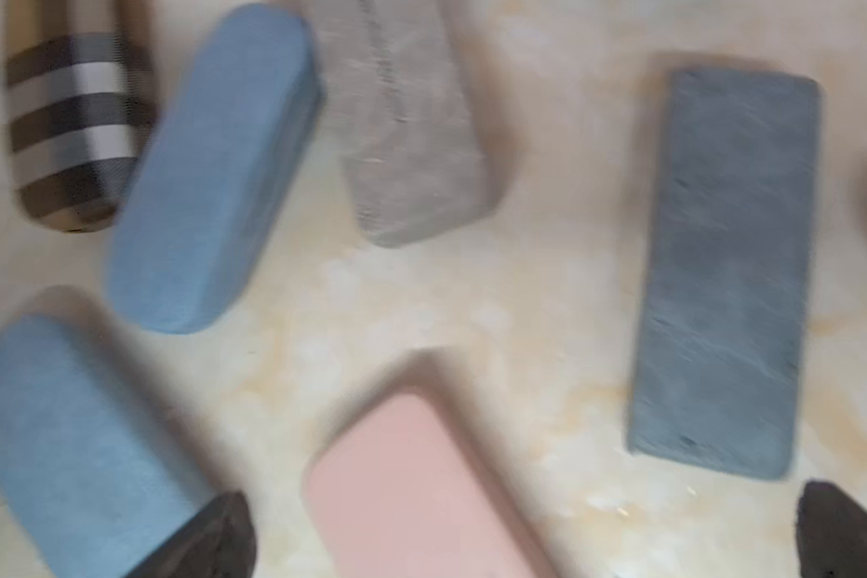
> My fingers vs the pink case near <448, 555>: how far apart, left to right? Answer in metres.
left by 0.029 m
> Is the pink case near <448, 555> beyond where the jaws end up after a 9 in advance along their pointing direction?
no
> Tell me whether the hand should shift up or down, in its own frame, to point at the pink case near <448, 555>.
down
